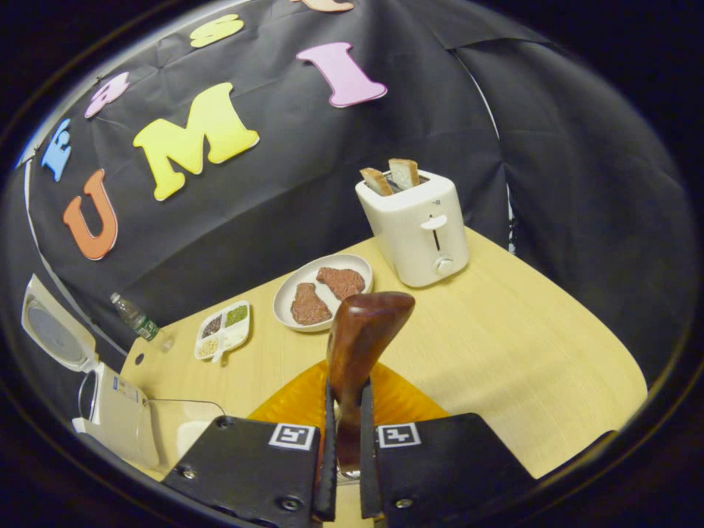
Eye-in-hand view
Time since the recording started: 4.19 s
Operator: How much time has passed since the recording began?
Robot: 4.19 s have passed since the recording started.
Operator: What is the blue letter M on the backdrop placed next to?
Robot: The letter M is yellow, not blue, and it is next to the orange U.
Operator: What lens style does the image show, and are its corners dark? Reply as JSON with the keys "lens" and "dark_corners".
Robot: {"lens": "fisheye", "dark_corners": true}
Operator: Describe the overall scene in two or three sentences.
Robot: A gripper holds a brown wooden-looking handle above a light wood table set in front of black fabric. On the table are kitchen items, including an appliance with bread in it, a plate of brown meat-like pieces, a divided dish and a bottle. Colourful letters are fixed to the fabric behind.
Operator: Report the depth value at the point at (248, 175). Report lengths in cm. A rough figure will do. Write numbers in words.
Robot: Fifty-five centimetres
Operator: What distance is the toaster at pixel (414, 227) from the camera at (cm)? A rough figure will do. Write numbers in words.
Robot: Thirty-one centimetres
